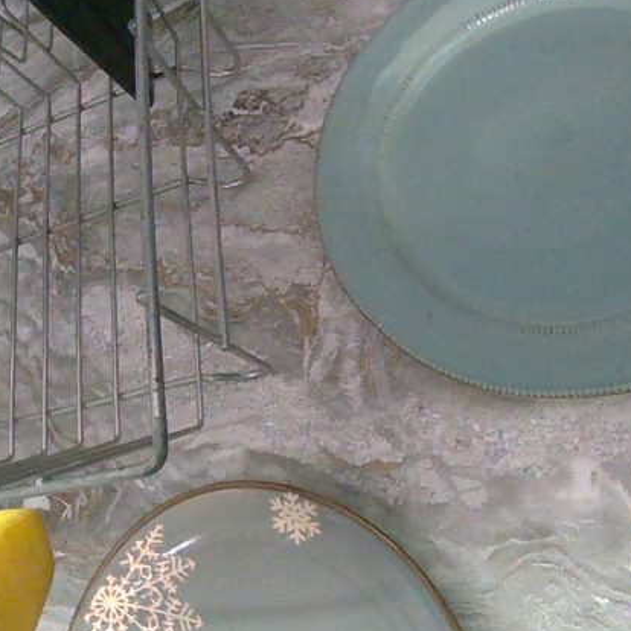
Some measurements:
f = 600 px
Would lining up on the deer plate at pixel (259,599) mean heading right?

no

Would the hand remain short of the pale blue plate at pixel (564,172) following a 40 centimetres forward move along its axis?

no

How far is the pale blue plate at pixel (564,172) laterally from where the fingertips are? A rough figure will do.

10 centimetres right

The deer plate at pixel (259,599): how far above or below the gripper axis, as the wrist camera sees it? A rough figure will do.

16 centimetres down

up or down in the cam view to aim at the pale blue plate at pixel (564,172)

up

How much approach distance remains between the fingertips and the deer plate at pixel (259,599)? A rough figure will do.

about 12 centimetres

